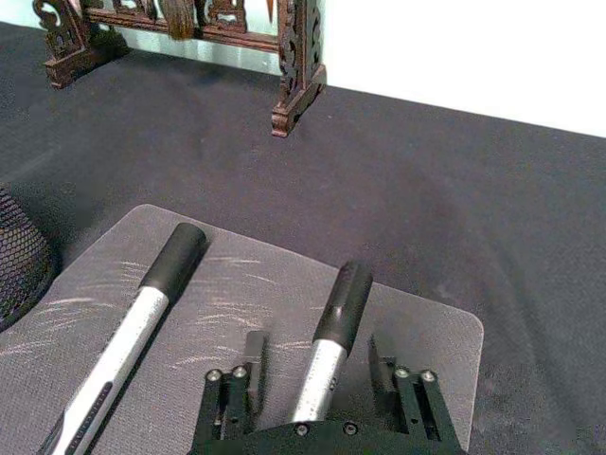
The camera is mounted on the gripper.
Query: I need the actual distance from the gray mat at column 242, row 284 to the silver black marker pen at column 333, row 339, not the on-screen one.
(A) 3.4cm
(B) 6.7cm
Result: B
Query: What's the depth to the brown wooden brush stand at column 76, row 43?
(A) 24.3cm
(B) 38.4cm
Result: B
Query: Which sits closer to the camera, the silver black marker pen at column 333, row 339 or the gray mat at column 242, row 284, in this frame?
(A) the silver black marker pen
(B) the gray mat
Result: A
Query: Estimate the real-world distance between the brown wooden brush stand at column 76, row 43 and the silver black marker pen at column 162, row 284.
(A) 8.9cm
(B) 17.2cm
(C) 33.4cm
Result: C
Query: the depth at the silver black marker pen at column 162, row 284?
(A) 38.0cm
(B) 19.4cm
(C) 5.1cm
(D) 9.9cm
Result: B
